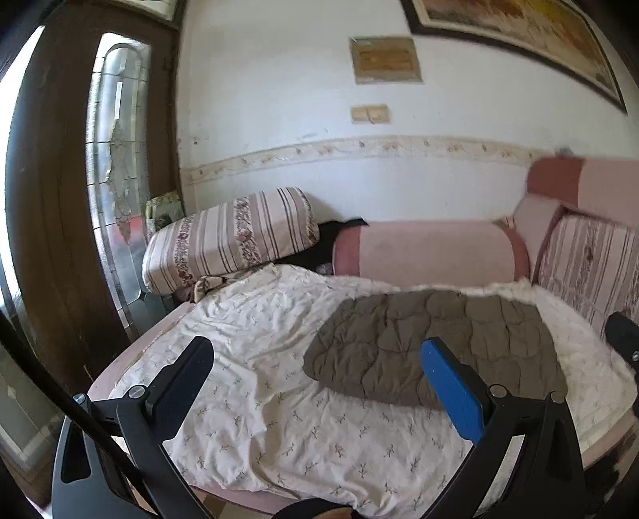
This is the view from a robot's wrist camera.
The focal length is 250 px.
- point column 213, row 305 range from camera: 801 mm.
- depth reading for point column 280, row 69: 954 mm.
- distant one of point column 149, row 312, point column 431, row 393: Point column 149, row 312.
